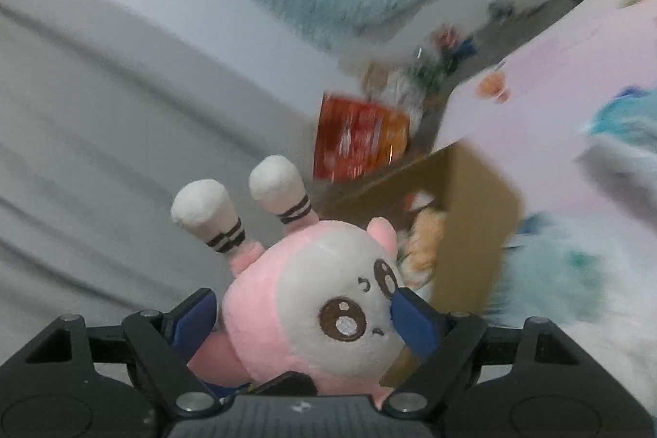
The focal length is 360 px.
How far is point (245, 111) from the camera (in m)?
1.852
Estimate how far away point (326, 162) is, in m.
1.639
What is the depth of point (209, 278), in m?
1.597
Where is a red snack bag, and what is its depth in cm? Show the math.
Pixel: (362, 137)
Opposite edges: (317, 135), (405, 148)
Apparent size = √((405 − 317)² + (148 − 135)²) = 89 px
Real size ≈ 41.9 cm
Distance = focal length × real size / apparent size = 360 × 41.9 / 89 = 169.5 cm
